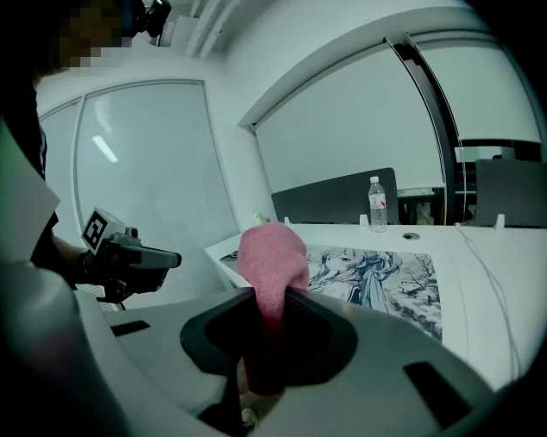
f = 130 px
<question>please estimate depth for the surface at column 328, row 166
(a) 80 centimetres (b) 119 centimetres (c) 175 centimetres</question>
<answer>(a)</answer>
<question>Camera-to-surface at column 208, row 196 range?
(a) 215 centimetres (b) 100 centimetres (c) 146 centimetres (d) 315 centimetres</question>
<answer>(b)</answer>
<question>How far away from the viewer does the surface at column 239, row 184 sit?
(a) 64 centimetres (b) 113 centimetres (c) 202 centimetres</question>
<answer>(b)</answer>
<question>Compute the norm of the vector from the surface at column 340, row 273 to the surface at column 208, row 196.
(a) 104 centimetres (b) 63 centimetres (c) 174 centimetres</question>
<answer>(a)</answer>
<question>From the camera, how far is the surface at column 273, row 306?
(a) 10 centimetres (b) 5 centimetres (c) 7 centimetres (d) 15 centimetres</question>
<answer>(c)</answer>
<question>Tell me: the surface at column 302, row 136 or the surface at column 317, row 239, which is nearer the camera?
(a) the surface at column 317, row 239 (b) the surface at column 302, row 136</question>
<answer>(a)</answer>
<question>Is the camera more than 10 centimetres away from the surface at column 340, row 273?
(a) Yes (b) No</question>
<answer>(a)</answer>
